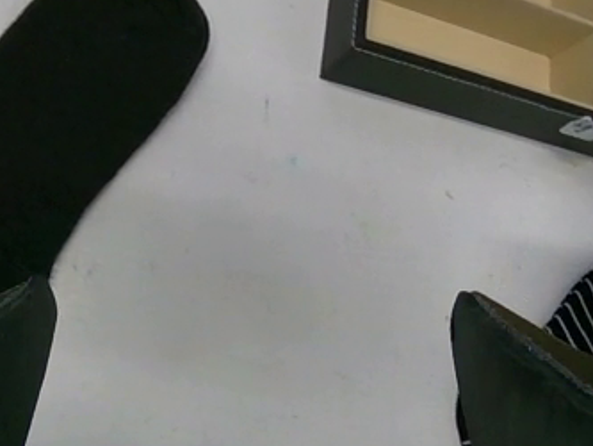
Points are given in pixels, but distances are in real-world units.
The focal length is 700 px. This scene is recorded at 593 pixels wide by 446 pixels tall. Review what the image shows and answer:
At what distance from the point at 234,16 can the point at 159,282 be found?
15.9cm

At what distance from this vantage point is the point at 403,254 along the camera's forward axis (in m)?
0.414

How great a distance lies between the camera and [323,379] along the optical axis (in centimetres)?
37.9

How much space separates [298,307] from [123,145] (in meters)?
0.127

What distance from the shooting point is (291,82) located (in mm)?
406

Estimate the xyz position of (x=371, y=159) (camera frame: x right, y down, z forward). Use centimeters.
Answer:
(4.4, -3.8, 41.7)

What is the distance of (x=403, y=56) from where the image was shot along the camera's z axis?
386 millimetres

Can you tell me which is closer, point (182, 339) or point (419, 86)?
point (182, 339)

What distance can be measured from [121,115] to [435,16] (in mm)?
214

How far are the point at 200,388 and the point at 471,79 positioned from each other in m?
0.228

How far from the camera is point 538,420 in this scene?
0.334ft

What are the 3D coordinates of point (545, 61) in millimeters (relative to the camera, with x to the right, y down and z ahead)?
(170, -110, 477)

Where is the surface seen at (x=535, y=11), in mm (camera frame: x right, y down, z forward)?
(149, -132, 437)

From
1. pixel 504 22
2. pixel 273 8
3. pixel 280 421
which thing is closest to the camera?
pixel 280 421

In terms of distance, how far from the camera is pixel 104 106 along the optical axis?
0.354 m

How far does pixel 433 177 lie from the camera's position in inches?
16.99

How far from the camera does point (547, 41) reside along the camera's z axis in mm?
463

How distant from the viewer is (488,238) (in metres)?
0.439

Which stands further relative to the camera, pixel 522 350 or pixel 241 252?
pixel 241 252

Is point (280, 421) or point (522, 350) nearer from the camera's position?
point (522, 350)

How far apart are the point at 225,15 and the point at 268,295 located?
0.529 feet

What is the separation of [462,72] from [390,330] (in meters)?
0.153

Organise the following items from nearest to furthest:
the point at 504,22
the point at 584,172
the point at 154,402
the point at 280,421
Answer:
the point at 154,402
the point at 280,421
the point at 504,22
the point at 584,172
